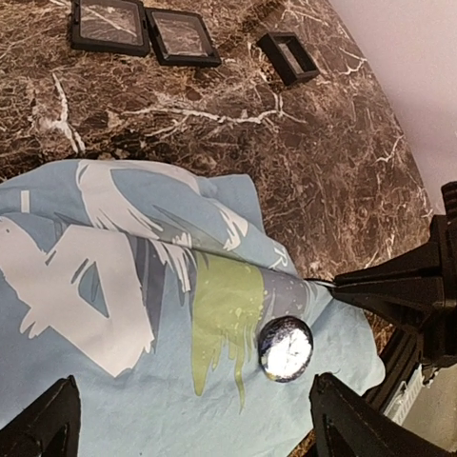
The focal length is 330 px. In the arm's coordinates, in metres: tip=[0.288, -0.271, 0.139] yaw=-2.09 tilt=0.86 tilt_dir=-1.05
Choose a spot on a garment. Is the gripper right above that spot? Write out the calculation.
Garment: at (134, 278)
Where the gripper would land: (115, 371)
Error right in the picture ≈ 0.006 m
Error up in the picture ≈ 0.047 m
Picture right, in the arm's axes = (cos(yaw), sin(yaw)) = (cos(-2.09), sin(-2.09)) = (-0.496, -0.868)
Picture up, in the arm's axes = (-sin(yaw), cos(yaw)) = (0.868, -0.496)
Move = error right × picture right + error up × picture up = 0.006 × (-0.496, -0.868) + 0.047 × (0.868, -0.496) = (0.038, -0.029) m
Target = tip + move = (0.288, -0.271) + (0.038, -0.029) = (0.326, -0.300) m
Length of the move = √(0.038² + (-0.029)²) = 0.048 m
Lined up (within 0.02 m)? 0.048 ≥ 0.02, so no
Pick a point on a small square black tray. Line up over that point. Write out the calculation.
Small square black tray: at (278, 42)
Where the gripper would land: (115, 371)
Error right in the picture ≈ 0.200 m
Error up in the picture ≈ 0.360 m
Picture right, in the arm's axes = (cos(yaw), sin(yaw)) = (cos(-2.09), sin(-2.09)) = (-0.496, -0.868)
Picture up, in the arm's axes = (-sin(yaw), cos(yaw)) = (0.868, -0.496)
Move = error right × picture right + error up × picture up = 0.200 × (-0.496, -0.868) + 0.360 × (0.868, -0.496) = (0.213, -0.352) m
Target = tip + move = (0.288, -0.271) + (0.213, -0.352) = (0.501, -0.623) m
Length of the move = √(0.213² + (-0.352)²) = 0.411 m
Lined up before moving (within 0.02 m)? 0.411 ≥ 0.02, so no
